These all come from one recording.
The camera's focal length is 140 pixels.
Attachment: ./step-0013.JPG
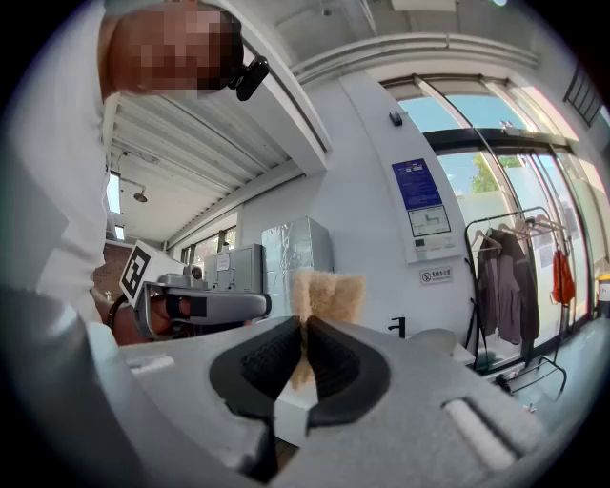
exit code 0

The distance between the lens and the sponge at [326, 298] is 0.1 m.
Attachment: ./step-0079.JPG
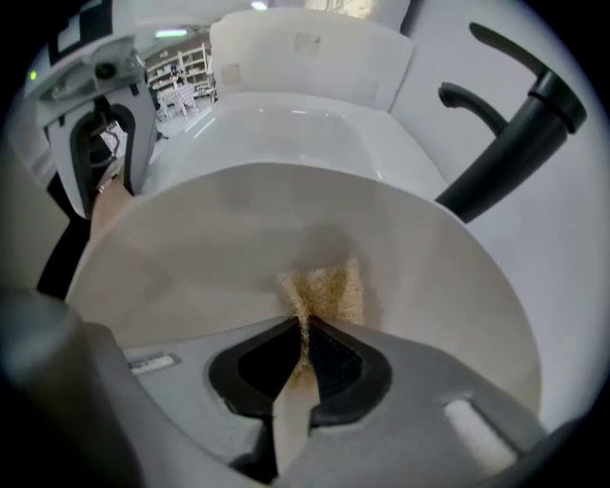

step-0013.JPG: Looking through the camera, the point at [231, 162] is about 1.5 m away.
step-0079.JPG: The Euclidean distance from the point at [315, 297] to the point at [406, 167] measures 0.2 m.
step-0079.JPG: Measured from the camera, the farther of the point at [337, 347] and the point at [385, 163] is the point at [385, 163].
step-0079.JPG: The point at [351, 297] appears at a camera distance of 0.1 m.
